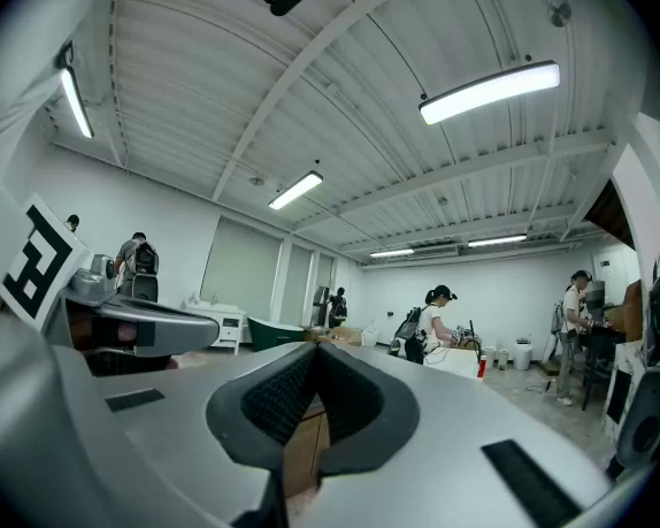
From the camera's point of view, which is nearer: pixel (325, 226) or pixel (450, 211)?
pixel (450, 211)

From the viewpoint of this shot, is pixel (198, 284) under 2 metres away? Answer yes or no.
no

Where along the depth axis is pixel (309, 336), counting from the camera (meters)?
3.57

Pixel (339, 204) closer than pixel (399, 318)? Answer yes or no.
yes

